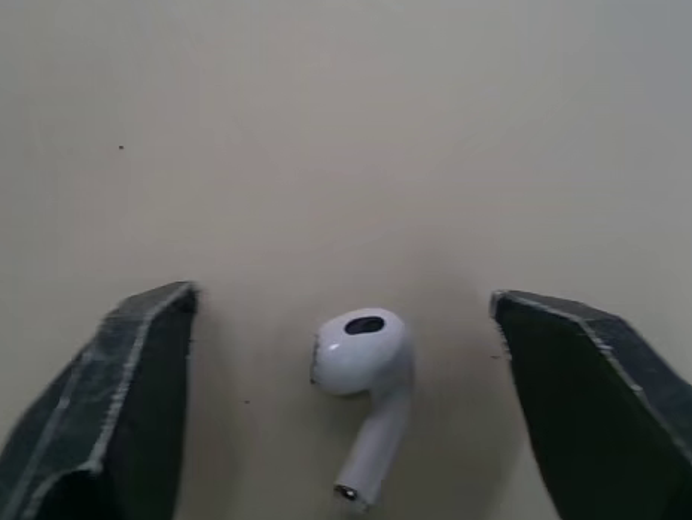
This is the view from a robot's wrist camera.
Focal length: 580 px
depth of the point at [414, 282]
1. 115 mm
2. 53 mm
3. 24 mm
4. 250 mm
1
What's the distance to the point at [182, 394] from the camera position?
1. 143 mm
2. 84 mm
2
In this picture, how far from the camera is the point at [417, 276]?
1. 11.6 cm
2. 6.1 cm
1
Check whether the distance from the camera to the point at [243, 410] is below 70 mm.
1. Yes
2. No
2
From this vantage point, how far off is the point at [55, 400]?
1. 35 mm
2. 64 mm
2
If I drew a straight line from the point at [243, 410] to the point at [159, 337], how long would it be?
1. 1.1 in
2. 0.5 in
1
